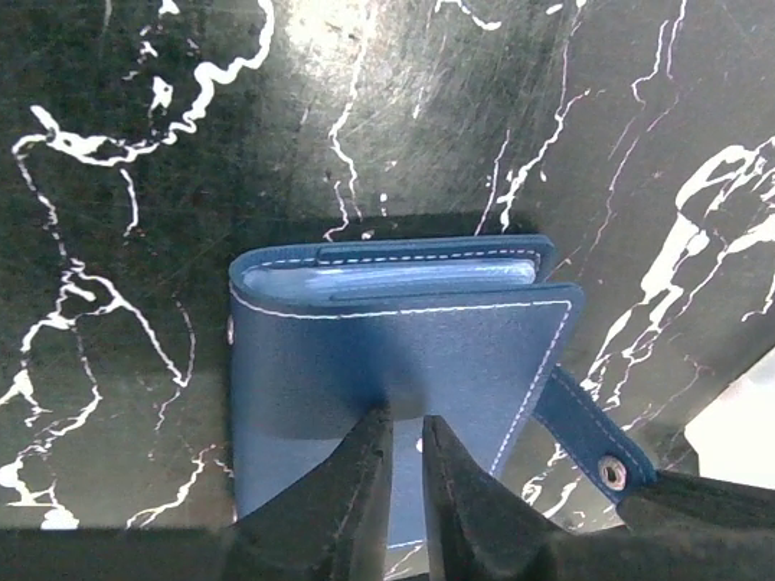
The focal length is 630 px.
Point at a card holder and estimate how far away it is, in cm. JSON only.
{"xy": [448, 349], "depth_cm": 14.1}
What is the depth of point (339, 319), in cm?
12.5
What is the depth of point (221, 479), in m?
0.178
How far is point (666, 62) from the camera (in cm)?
12.7
